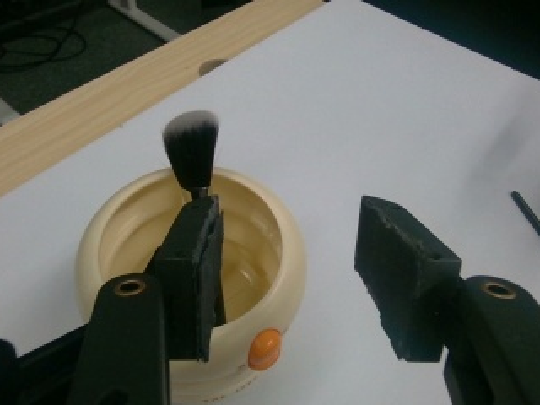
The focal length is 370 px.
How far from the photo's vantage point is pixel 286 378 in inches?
8.76

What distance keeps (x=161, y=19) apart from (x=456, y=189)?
1709 millimetres

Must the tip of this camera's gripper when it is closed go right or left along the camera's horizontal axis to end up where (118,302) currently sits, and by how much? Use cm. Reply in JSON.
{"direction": "left", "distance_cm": 3.3}

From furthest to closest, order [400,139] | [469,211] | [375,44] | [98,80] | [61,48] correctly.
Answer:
1. [61,48]
2. [375,44]
3. [98,80]
4. [400,139]
5. [469,211]

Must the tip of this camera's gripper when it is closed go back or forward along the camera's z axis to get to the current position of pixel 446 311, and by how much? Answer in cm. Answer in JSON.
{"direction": "back", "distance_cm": 3.9}

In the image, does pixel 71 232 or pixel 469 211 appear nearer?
pixel 71 232

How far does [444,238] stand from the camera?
0.298 m

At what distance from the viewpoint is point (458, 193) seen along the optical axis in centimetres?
33.0

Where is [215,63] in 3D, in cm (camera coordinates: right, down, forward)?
(-6.6, -16.6, 43.5)

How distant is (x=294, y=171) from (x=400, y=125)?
13.3cm

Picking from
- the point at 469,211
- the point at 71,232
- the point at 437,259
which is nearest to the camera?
the point at 437,259

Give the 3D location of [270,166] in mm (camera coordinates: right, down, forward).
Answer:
(0, -32, 321)

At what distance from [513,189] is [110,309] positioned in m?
0.376

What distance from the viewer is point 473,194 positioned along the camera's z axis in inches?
13.03

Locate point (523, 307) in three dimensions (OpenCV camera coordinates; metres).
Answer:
(0.044, 0.018, 0.064)

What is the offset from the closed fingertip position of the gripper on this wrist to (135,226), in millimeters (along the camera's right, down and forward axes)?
(-78, 6, 80)

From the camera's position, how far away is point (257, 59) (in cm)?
41.2

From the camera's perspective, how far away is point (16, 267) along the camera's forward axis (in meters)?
0.240

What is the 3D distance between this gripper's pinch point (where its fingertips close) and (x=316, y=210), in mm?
189

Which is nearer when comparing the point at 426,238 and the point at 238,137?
the point at 426,238

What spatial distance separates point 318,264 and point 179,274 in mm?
209

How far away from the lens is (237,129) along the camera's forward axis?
0.344 meters

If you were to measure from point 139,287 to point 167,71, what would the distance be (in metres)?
0.396

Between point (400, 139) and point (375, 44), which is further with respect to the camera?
point (375, 44)

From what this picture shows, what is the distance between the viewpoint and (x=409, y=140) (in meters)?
0.362

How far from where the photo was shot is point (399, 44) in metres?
0.464

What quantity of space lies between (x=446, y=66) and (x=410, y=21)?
144 mm
